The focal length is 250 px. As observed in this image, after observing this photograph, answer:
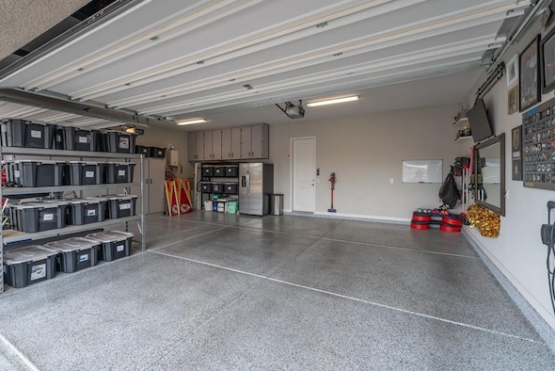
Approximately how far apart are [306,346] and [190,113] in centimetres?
414

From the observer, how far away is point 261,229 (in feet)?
18.9

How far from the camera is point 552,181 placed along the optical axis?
6.50 ft

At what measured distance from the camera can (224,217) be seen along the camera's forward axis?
24.2 ft

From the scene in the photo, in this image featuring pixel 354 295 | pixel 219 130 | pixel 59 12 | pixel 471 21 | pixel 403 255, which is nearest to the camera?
pixel 59 12

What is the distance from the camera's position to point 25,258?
2687 mm

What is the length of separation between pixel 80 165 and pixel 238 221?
4.00m

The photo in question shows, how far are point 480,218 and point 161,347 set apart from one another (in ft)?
13.7

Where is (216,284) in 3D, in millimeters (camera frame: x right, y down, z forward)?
(-705, 1142, 2780)

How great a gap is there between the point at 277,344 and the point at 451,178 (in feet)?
18.3

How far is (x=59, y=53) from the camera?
229 centimetres

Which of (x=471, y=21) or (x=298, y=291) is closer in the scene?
(x=471, y=21)

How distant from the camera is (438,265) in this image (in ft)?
11.4

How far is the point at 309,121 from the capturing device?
7405mm

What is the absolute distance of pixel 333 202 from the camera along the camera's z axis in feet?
23.5

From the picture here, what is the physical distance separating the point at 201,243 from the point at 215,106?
2451 millimetres

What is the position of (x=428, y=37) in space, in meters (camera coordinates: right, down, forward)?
(1.28, -1.26, 2.16)

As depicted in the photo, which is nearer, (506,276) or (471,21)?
(471,21)

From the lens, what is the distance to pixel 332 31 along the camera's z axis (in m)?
2.09

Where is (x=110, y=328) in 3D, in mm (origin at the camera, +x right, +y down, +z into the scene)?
(-1381, 1176, 1958)

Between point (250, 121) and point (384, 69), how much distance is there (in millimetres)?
5158

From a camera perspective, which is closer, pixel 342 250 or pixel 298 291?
pixel 298 291

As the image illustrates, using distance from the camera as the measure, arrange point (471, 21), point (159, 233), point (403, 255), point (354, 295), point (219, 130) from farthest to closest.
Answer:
point (219, 130) → point (159, 233) → point (403, 255) → point (354, 295) → point (471, 21)
